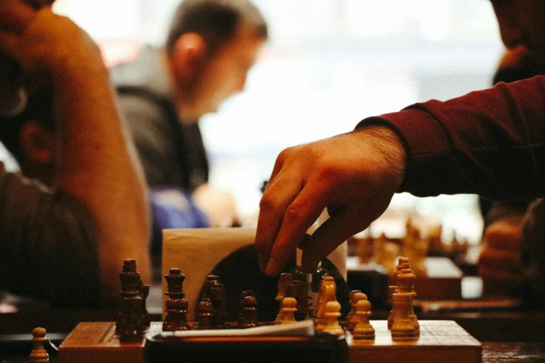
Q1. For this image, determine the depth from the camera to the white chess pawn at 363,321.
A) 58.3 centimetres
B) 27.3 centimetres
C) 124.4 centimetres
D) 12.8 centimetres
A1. C

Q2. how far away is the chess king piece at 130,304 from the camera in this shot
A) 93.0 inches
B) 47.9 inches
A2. B

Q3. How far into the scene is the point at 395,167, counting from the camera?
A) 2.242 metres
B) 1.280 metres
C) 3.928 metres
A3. B

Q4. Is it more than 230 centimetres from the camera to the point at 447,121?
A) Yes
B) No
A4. B

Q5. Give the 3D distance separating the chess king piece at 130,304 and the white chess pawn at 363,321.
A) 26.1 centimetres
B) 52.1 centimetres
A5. A

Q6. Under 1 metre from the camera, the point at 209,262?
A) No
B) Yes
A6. A

